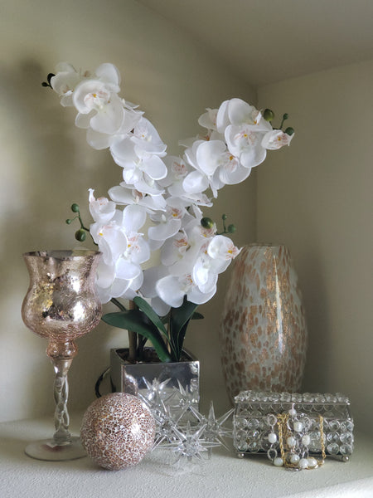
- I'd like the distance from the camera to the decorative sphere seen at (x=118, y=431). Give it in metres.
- 1.184 m
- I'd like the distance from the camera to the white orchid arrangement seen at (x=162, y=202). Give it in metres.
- 1.326 m
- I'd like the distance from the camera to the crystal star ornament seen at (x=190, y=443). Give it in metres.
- 1.251 m
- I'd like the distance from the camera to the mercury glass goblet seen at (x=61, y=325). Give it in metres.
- 1.264 m
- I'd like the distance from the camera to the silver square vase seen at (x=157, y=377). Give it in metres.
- 1.360 m
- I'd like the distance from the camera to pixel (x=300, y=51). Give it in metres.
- 1.450 m
